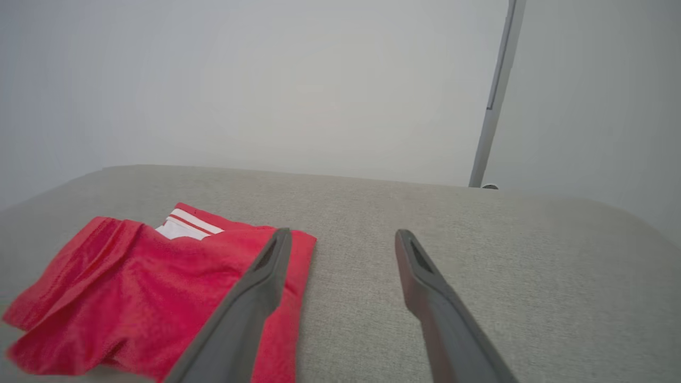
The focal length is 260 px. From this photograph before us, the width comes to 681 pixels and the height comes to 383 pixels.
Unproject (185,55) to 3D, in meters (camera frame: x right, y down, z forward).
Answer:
(-0.366, -0.321, 0.606)

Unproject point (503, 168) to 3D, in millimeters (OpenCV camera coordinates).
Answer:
(375, -51, 600)

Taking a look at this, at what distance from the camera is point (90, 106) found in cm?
71.8

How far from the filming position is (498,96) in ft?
1.74

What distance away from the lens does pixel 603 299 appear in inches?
8.75

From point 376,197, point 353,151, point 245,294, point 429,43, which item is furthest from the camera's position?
point 353,151

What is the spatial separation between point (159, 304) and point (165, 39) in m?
0.65

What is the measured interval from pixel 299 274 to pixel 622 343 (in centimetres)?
26.3

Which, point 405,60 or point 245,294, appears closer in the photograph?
point 245,294

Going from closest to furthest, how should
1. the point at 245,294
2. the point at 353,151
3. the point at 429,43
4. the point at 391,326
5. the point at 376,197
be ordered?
1. the point at 245,294
2. the point at 391,326
3. the point at 376,197
4. the point at 429,43
5. the point at 353,151

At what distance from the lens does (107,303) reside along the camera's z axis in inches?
7.65

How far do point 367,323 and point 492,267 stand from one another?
0.14 metres

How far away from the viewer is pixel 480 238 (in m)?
0.29

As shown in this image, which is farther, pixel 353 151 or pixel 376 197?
pixel 353 151

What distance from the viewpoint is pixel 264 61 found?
1.911ft

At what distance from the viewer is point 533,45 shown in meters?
0.47

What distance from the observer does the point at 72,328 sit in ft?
0.57

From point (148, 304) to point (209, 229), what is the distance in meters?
0.11

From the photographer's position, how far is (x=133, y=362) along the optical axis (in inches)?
6.52

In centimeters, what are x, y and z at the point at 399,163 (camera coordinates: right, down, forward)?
(14.3, -6.5, 63.1)

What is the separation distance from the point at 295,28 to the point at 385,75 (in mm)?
209

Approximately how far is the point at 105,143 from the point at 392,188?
34.80 inches
